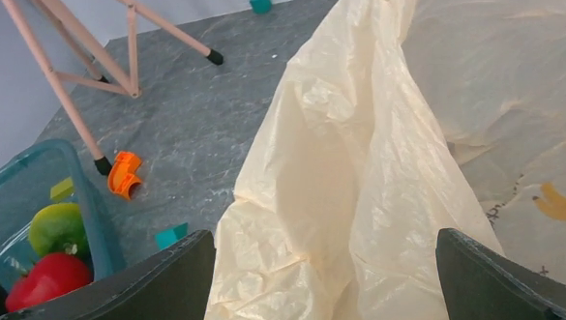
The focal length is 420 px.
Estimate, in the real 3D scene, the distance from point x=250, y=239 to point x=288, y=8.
0.578 m.
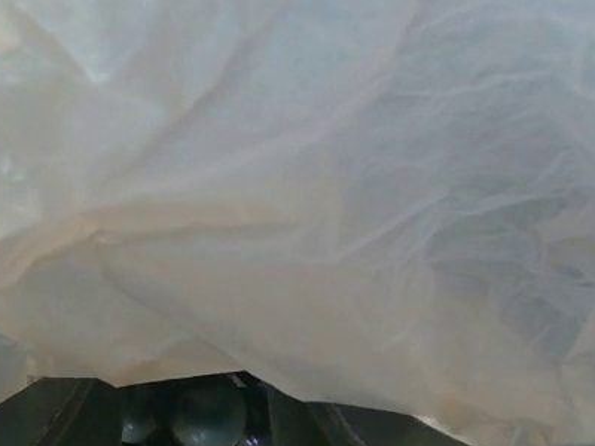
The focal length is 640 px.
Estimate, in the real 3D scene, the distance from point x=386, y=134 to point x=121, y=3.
0.052 m.
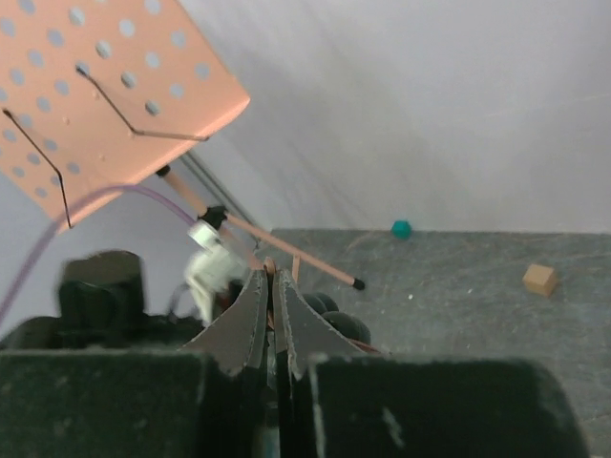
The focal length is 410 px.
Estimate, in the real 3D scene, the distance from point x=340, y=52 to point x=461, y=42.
0.165 m.
